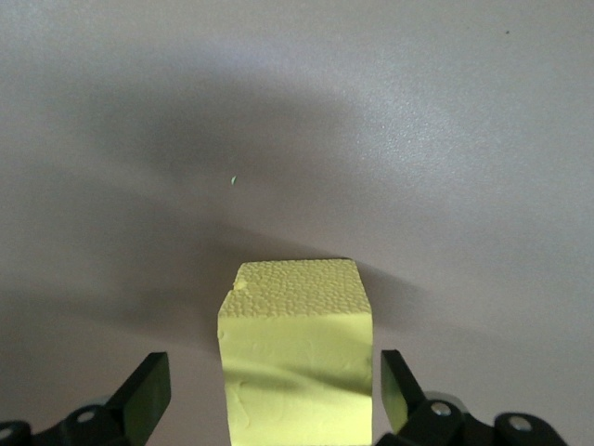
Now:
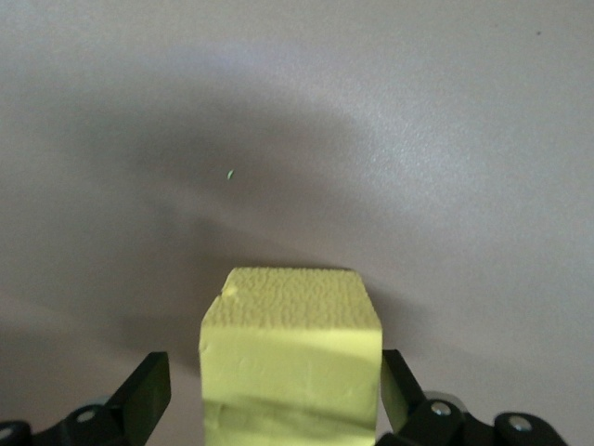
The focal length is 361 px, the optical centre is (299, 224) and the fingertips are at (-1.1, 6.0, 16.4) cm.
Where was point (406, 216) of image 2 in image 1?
[395, 206]
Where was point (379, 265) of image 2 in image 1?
[372, 252]
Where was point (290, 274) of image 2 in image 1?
[292, 266]
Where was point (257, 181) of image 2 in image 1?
[258, 179]
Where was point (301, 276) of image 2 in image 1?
[302, 267]
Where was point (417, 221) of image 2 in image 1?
[405, 211]
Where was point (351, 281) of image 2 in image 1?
[347, 269]
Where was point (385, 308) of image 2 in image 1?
[380, 291]
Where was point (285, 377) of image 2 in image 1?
[292, 356]
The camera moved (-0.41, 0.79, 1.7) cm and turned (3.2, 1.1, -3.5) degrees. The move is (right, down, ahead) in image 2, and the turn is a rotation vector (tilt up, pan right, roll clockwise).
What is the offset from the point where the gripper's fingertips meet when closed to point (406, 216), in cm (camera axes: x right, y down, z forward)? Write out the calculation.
Same point in image 1: (395, 206)
Lens distortion: small
Without the rotation = (395, 206) rotated by (-3.2, -1.1, 3.5) degrees = (388, 232)
Disparity in x = 388 − 406 = -18 px
Pixels from centre = 388 − 299 = 89 px
Depth = (focal length × move right − pixels from centre × move ahead) ÷ disparity = (361 × (-0.41) − 89 × 1.7) ÷ (-18) = (-148.01 − 151.3) ÷ (-18) = -299.31 ÷ (-18) = 16.6 cm
Right of the camera = (x − centre x) × depth ÷ focal length = (406 − 299) × 16.6 ÷ 361 = 4.9 cm
Down from the camera = (y − centre y) × depth ÷ focal length = (216 − 224) × 16.6 ÷ 361 = -0.4 cm
From the fingertips = (right, down, depth) − fingertips = (4.9, -0.4, 16.6) − (-1.1, 6.0, 16.4) = (6.0, -6.4, 0.2) cm
Between the fingers? no
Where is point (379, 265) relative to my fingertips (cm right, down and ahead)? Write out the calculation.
Same point in image 1: (372, 252)
Lens distortion: small
Without the rotation = (372, 252) rotated by (-3.2, -1.1, 3.5) degrees = (363, 276)
Disparity in x = 363 − 379 = -16 px
Pixels from centre = 363 − 299 = 64 px
Depth = (focal length × move right − pixels from centre × move ahead) ÷ disparity = (361 × (-0.41) − 64 × 1.7) ÷ (-16) = (-148.01 − 108.8) ÷ (-16) = -256.81 ÷ (-16) = 16.1 cm
Right of the camera = (x − centre x) × depth ÷ focal length = (379 − 299) × 16.1 ÷ 361 = 3.6 cm
Down from the camera = (y − centre y) × depth ÷ focal length = (265 − 224) × 16.1 ÷ 361 = 1.8 cm
From the fingertips = (right, down, depth) − fingertips = (3.6, 1.8, 16.1) − (-1.1, 6.0, 16.4) = (4.7, -4.2, -0.3) cm
Between the fingers? no
